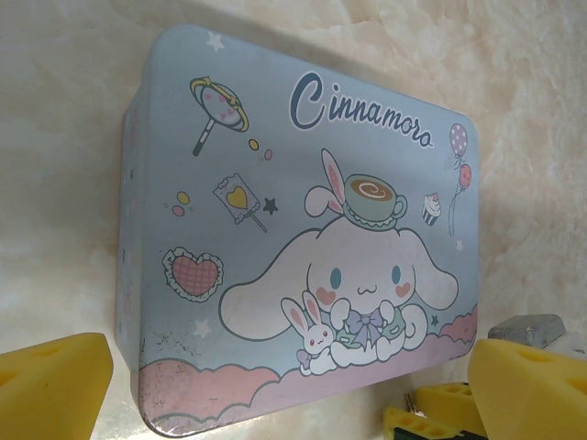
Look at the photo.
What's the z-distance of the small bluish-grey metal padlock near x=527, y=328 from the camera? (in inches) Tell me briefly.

Estimated at 7 inches.

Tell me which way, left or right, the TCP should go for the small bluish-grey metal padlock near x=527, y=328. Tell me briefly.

Right!

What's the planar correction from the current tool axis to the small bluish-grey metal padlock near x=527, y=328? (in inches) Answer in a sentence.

Go 5 inches right and 2 inches down.

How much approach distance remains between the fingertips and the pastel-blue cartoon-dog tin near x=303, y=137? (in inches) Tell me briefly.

About 3 inches along the axis.

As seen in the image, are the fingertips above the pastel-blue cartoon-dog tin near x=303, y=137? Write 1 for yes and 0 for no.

0.

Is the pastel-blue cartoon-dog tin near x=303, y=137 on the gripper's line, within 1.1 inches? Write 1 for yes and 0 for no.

0

